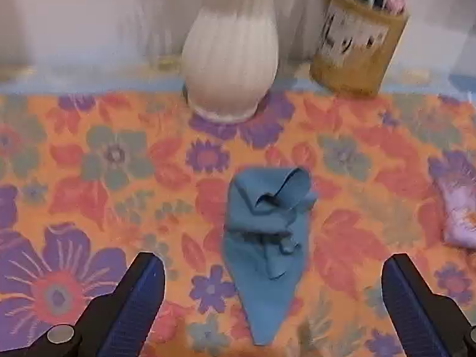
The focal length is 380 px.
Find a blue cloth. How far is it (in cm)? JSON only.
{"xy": [268, 242], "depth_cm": 27.4}
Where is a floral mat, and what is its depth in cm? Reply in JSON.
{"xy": [28, 180], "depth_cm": 27.1}
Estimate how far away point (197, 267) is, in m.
0.264
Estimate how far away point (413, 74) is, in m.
0.565
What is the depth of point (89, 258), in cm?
24.4
